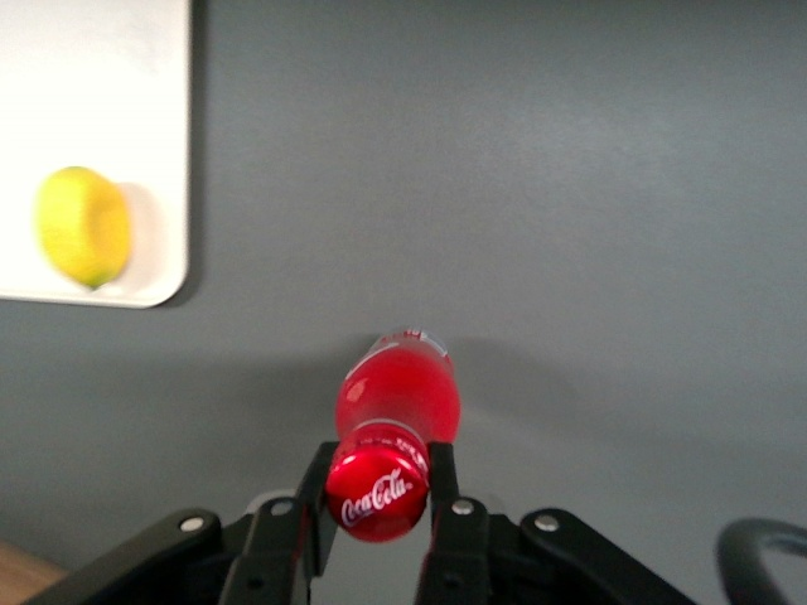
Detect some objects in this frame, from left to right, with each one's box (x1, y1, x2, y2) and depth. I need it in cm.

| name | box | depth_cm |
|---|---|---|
| white cutting board | [0, 0, 190, 308] | 35.7 |
| yellow lemon | [35, 166, 131, 289] | 31.8 |

